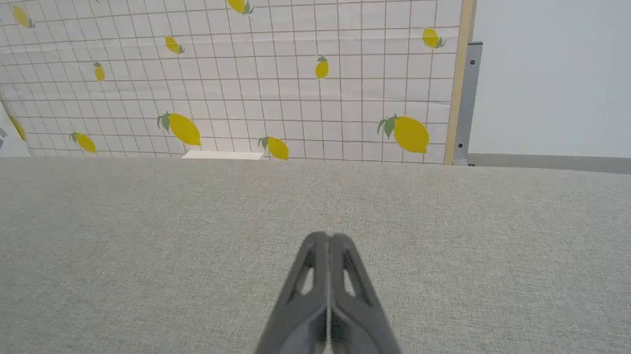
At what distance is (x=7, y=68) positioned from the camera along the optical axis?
43.37 inches

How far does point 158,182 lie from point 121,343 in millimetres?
229

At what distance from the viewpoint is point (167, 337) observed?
0.245 metres

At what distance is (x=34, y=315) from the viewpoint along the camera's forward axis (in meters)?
0.268

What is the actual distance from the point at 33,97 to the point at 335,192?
1130 mm

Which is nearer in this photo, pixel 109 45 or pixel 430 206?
pixel 430 206

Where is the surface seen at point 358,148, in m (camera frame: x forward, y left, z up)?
(0.985, -0.108, 0.068)

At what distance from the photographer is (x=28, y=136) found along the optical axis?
1212 mm

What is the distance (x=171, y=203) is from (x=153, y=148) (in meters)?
0.806

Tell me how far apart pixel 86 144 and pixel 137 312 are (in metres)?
1.081

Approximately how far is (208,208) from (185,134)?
0.757 metres

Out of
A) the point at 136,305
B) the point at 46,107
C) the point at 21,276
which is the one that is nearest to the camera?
the point at 136,305

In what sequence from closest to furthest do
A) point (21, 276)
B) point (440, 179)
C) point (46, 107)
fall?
point (21, 276) < point (440, 179) < point (46, 107)

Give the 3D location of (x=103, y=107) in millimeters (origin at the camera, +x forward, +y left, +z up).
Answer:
(1095, 579, 189)

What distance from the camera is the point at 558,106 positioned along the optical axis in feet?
3.332

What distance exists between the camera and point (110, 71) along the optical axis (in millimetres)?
1038

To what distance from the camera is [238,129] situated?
3.400 feet

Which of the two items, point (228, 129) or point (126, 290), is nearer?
point (126, 290)

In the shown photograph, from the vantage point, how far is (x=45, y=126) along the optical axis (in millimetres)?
1176

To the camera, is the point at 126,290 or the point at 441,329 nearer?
the point at 441,329

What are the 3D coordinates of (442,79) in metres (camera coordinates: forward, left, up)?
(0.867, -0.275, 0.207)

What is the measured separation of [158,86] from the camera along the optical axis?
3.370ft

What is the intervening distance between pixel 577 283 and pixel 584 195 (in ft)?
0.474
